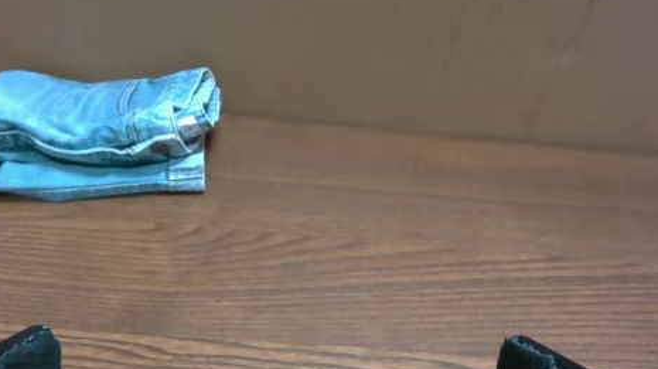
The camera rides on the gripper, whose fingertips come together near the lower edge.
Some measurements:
The grey-blue garment at x=45, y=137 is located 39 cm from the end effector's fingertips.
